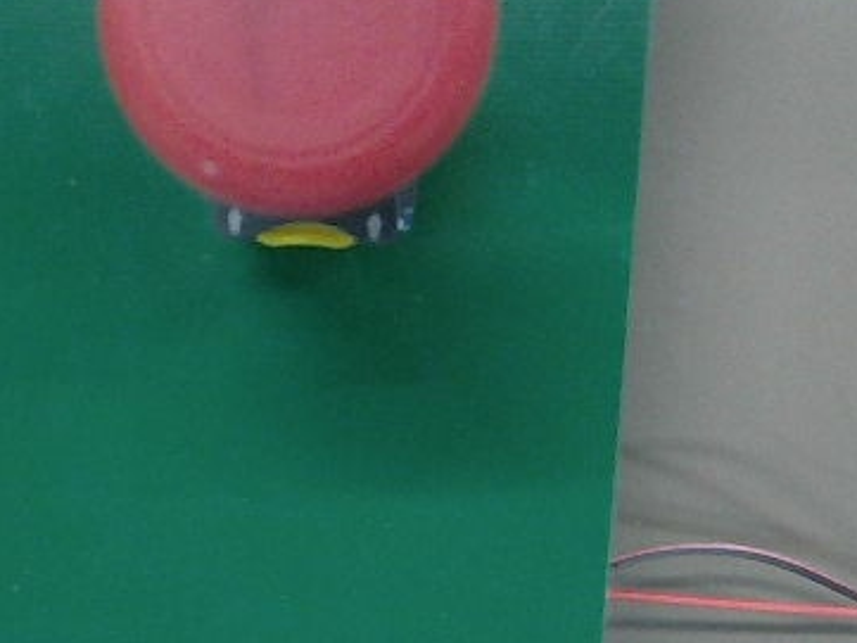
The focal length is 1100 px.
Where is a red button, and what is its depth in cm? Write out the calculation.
Location: (302, 1)
Edge pixels: (100, 34), (494, 34)
Size in the image = 494 - 100 = 394 px
Actual size: about 4.7 cm
Distance from the camera = focal length * actual size / size in the image = 1100 * 4.7 / 394 = 13.1 cm
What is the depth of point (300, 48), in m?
0.128
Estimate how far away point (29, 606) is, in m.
0.185
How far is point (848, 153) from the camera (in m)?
0.246
